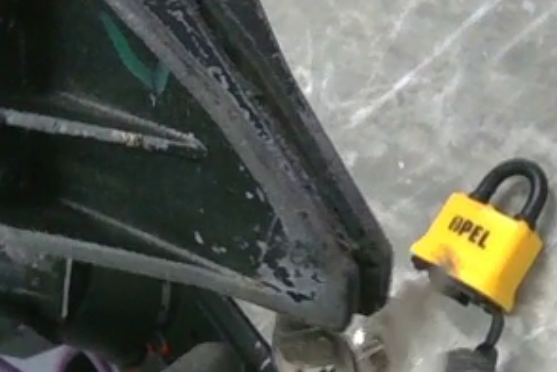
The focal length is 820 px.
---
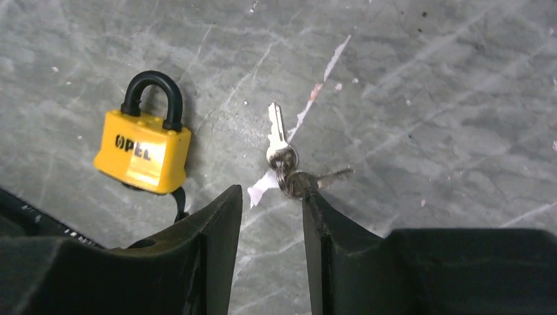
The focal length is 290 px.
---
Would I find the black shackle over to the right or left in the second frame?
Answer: Left
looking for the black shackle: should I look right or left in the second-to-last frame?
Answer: Right
